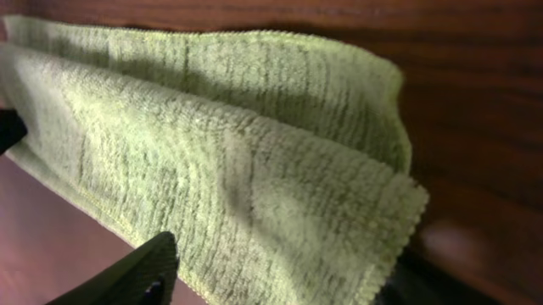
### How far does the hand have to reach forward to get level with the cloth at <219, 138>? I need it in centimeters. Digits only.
1.9

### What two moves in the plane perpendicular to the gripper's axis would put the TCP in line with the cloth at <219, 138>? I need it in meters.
left: 0.017, up: 0.035

